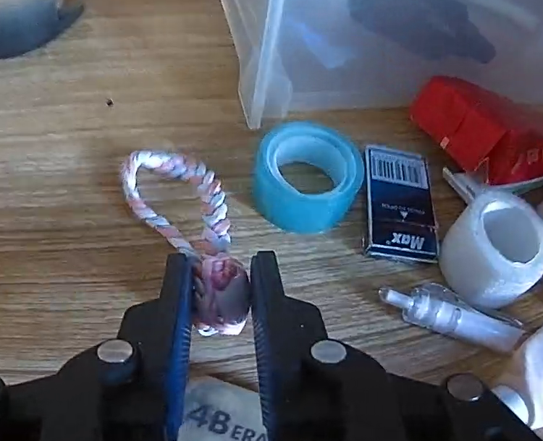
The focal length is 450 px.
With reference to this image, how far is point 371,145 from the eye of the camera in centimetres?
17.7

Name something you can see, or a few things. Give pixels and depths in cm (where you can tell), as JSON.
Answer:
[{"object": "clear bin", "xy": [404, 14]}, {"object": "blue tape roll", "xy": [306, 176], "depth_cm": 17.1}, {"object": "eraser", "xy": [248, 433], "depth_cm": 10.7}, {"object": "braided bracelet", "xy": [177, 203]}]

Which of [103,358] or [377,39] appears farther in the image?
[377,39]

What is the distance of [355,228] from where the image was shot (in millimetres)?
161

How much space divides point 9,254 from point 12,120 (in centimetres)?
6.7

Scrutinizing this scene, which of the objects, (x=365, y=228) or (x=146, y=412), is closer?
(x=146, y=412)

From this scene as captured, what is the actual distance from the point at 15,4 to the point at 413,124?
19.2 cm

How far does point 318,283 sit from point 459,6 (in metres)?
0.120

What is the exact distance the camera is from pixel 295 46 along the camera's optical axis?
0.498ft

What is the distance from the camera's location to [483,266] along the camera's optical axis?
13.5cm

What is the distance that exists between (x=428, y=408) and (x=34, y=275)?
121mm

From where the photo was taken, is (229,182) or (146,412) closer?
(146,412)

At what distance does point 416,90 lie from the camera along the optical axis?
0.193 metres

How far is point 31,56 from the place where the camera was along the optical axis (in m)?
0.186

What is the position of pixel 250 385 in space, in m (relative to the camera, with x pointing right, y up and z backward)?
(-0.005, -0.049, -0.125)

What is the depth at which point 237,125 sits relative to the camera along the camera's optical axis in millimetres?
181

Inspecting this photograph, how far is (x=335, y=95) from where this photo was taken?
18.3 centimetres

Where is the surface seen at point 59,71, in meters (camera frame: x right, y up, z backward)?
(-0.099, 0.068, -0.183)
